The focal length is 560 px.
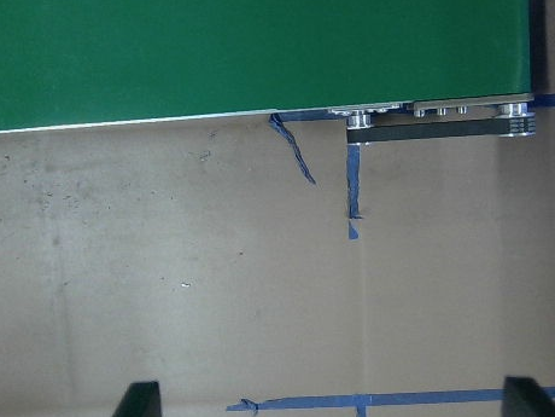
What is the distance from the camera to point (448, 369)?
1.535ft

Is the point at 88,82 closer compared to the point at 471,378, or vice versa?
the point at 88,82

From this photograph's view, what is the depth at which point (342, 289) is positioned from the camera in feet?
1.513

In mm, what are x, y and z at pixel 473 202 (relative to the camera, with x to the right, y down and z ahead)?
(156, -5, 445)

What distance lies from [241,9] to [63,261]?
25.4cm

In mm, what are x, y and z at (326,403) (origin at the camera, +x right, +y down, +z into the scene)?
(41, 163, 477)

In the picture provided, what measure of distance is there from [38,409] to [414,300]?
0.332 meters

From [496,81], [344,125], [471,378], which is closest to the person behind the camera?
[496,81]

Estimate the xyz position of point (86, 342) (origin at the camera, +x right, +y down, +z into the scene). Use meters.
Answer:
(-0.160, 0.112, 0.477)

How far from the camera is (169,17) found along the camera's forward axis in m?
0.366

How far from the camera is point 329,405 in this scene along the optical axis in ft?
1.566

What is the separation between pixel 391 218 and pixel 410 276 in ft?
0.166

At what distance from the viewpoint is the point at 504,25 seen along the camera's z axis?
35.7 cm

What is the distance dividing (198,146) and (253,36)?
0.114m

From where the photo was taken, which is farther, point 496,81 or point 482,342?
point 482,342

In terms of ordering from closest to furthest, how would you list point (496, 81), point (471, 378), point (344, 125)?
point (496, 81) → point (344, 125) → point (471, 378)

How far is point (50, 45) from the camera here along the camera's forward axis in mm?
371

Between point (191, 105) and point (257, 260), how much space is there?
0.485 feet

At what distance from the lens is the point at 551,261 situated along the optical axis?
450 millimetres

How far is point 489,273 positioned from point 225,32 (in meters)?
0.280

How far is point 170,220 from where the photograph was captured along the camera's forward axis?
0.458 metres

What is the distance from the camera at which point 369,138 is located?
39.6 cm
